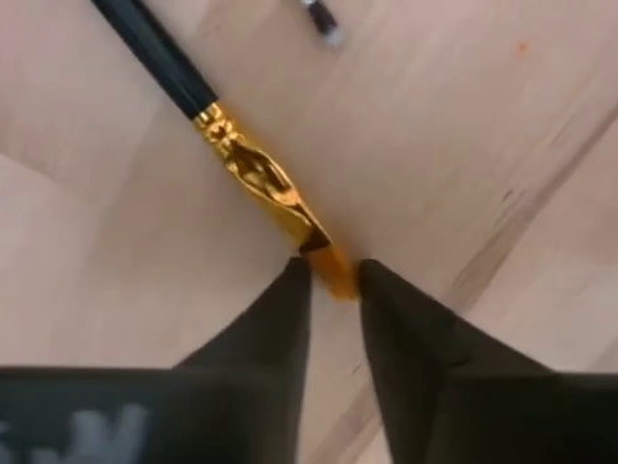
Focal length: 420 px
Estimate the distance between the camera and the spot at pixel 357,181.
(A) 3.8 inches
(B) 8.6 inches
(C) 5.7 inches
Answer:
(A)
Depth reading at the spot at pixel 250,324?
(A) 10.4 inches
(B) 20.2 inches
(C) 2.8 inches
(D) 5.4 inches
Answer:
(C)
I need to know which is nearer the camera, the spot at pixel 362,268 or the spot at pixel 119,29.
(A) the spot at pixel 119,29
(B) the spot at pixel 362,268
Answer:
(A)
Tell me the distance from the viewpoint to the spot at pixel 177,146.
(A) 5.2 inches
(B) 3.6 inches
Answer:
(B)
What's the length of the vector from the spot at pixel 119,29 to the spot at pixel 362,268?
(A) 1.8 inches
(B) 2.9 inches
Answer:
(B)
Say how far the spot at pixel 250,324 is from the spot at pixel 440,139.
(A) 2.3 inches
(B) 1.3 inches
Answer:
(A)
